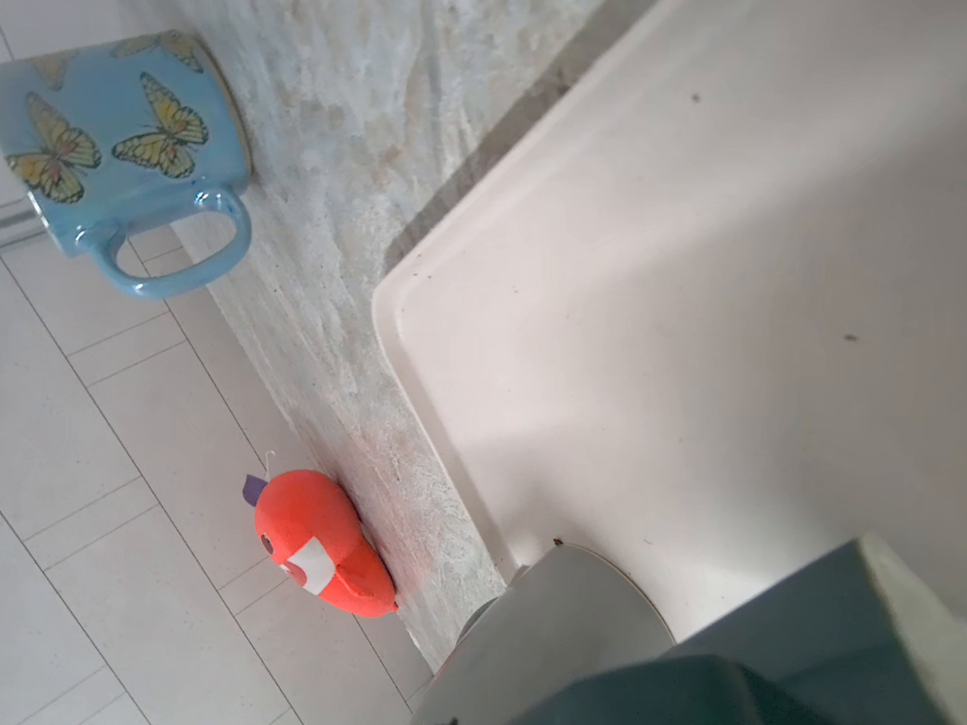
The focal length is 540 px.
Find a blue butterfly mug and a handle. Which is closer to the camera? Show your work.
Blue butterfly mug: at (111, 122), depth ~ 27.8 cm
Handle: at (214, 200), depth ~ 32.3 cm
Depths: 27.8 < 32.3
Closer to the camera: blue butterfly mug
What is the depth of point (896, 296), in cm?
10.5
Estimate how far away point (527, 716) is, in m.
0.09
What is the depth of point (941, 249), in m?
0.10
